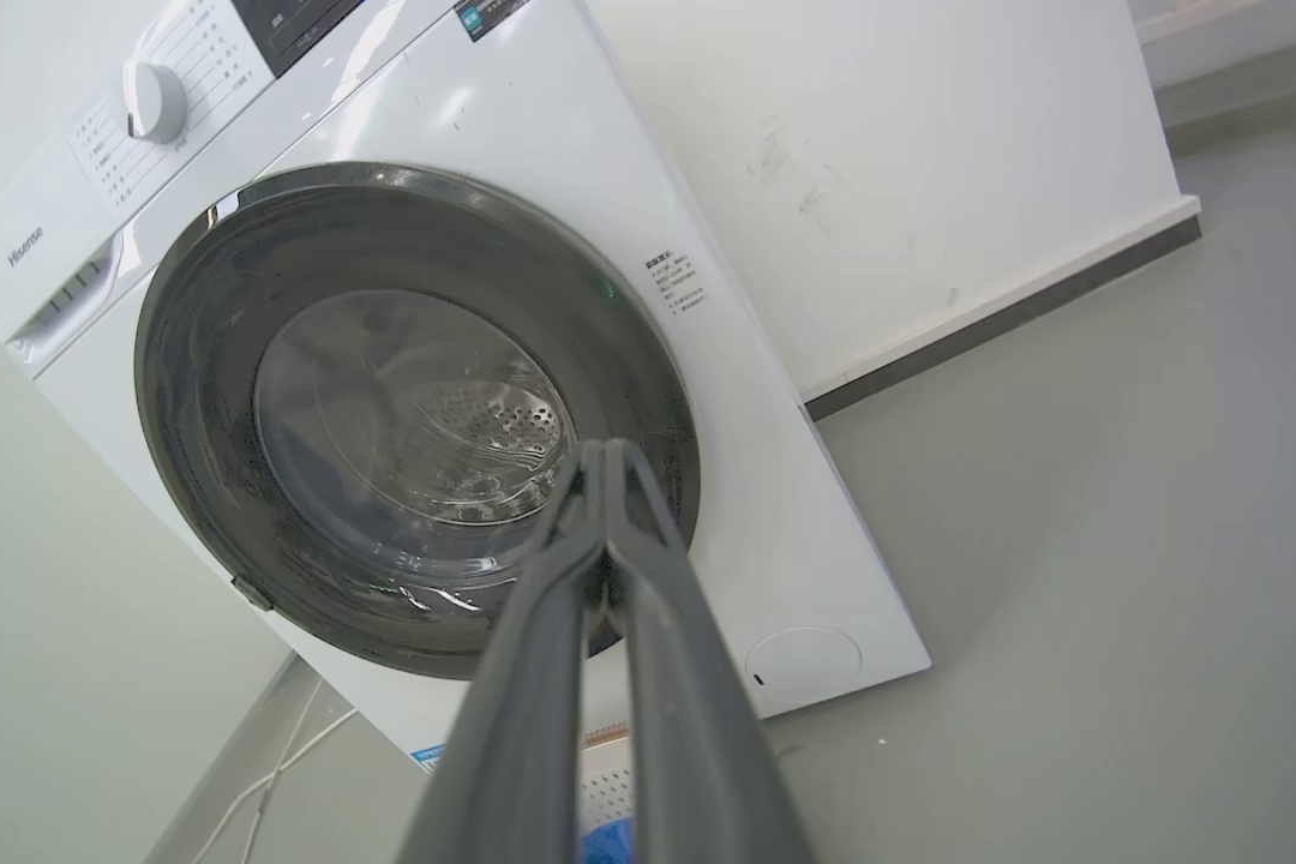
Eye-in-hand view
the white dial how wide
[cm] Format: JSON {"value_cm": 4.0}
